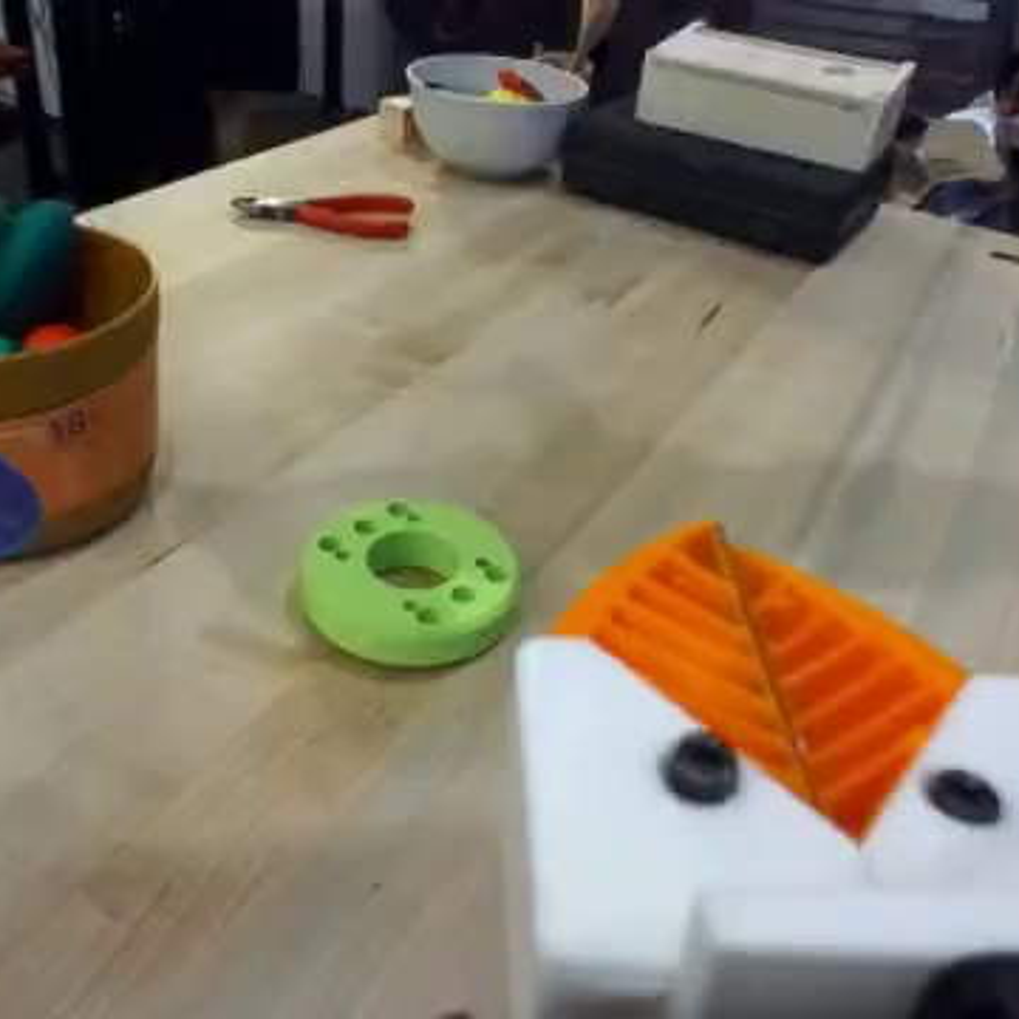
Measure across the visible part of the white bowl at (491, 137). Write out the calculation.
Actual size ≈ 12.3 cm
Edge pixels: (413, 107), (565, 124)
Apparent size = sqrt((565 - 413)^2 + (124 - 107)^2) = 153 px
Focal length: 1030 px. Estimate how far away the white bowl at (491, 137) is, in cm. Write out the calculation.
Depth = focal length * actual size / apparent size = 1030 * 12.3 / 153 = 82.8 cm
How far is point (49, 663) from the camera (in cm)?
38.1
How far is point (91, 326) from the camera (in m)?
0.479
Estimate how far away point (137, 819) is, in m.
0.331
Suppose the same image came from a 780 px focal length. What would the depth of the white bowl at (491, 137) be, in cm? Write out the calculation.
Depth = focal length * actual size / apparent size = 780 * 12.3 / 153 = 62.7 cm
